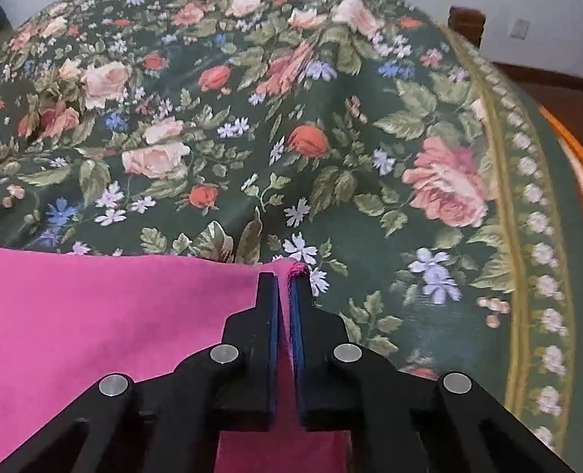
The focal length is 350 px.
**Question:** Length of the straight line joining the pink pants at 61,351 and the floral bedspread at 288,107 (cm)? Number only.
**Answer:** 17

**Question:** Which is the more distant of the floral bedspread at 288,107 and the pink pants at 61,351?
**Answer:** floral bedspread

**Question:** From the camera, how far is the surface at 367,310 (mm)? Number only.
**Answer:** 142

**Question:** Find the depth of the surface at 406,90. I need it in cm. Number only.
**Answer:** 21

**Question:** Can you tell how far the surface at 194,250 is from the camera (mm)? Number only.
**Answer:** 139

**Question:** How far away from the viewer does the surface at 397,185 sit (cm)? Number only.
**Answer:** 18

